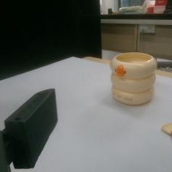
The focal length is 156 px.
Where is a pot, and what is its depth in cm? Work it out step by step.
Position in the image: (133, 77)
Endpoints: (110, 78), (155, 78)
Size in pixels = 155 − 110 = 45 px
Real size ≈ 9.7 cm
Depth = focal length × real size / size in pixels = 156 × 9.7 / 45 = 33.6 cm
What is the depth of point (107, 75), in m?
0.525
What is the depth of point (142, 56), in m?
0.373
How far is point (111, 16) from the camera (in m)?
1.456
